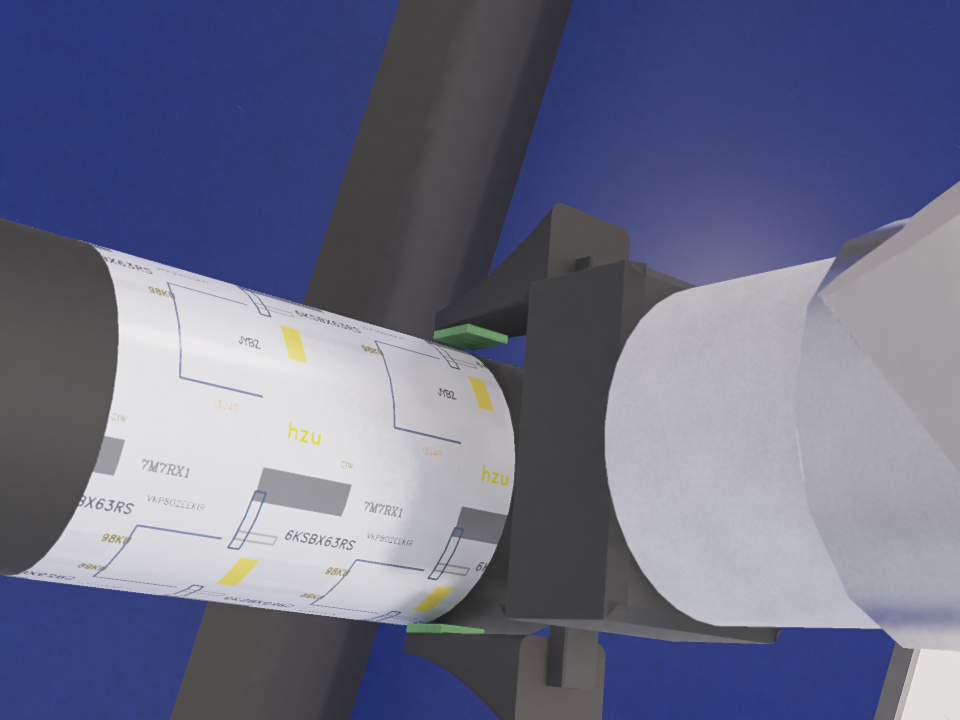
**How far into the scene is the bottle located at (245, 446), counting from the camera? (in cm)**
In this image, the depth of the bottle located at (245, 446) is roughly 30.4 cm.

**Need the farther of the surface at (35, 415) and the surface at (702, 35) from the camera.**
Looking at the surface at (35, 415) and the surface at (702, 35), the one further back is the surface at (702, 35).

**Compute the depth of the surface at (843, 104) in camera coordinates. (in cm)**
The surface at (843, 104) has a depth from the camera of 152.2 cm.

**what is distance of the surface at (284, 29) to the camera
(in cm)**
The surface at (284, 29) is at a depth of 152.6 cm.

